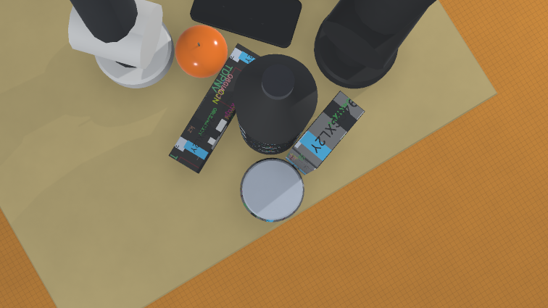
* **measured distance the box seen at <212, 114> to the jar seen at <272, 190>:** 14.6 cm
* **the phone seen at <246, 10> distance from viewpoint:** 85.9 cm
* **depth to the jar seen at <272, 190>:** 74.8 cm
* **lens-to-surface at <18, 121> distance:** 84.5 cm
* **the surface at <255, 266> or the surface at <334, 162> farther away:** the surface at <255, 266>
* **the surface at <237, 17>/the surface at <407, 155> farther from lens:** the surface at <407, 155>
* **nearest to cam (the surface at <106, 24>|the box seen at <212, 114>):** the surface at <106, 24>
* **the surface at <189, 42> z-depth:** 79.5 cm
